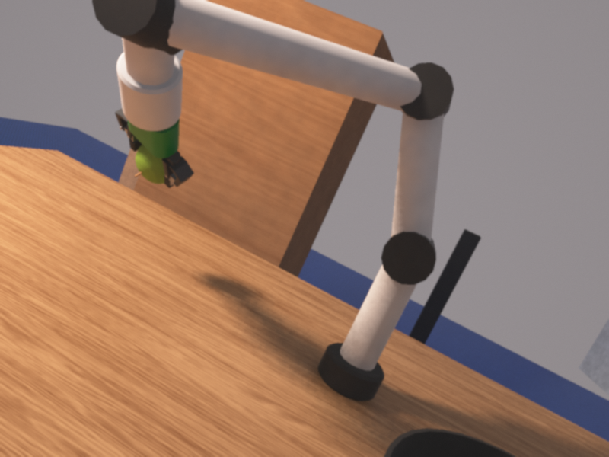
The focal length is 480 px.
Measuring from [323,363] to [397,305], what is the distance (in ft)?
0.390

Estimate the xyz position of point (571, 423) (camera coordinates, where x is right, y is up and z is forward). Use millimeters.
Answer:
(449, -329, 814)

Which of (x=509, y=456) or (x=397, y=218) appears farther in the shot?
(x=397, y=218)

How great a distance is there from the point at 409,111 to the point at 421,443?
0.338 m

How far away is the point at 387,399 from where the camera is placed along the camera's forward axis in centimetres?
61.6

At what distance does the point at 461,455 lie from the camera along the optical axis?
35.6 cm

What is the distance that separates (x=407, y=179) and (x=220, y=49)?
24.6 cm

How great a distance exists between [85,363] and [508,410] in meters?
0.626

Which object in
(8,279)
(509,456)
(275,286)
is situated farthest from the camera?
(275,286)

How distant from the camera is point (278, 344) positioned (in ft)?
2.071

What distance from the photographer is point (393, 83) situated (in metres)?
0.508

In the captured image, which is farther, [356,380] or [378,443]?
[356,380]

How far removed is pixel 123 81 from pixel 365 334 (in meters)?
0.381

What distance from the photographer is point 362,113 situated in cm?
140.9

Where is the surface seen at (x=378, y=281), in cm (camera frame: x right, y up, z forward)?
(8.8, -6.3, 57.3)

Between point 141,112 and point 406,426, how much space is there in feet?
1.515

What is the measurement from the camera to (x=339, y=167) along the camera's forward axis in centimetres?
146.4

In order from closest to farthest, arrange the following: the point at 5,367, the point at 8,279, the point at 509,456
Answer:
1. the point at 509,456
2. the point at 5,367
3. the point at 8,279

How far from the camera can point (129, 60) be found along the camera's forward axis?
0.454m

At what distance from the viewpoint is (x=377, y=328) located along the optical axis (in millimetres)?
570

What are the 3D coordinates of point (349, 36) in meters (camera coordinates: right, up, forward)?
(0.112, 0.483, 1.216)

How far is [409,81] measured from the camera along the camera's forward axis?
1.690ft

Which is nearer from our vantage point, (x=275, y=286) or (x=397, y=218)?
(x=397, y=218)
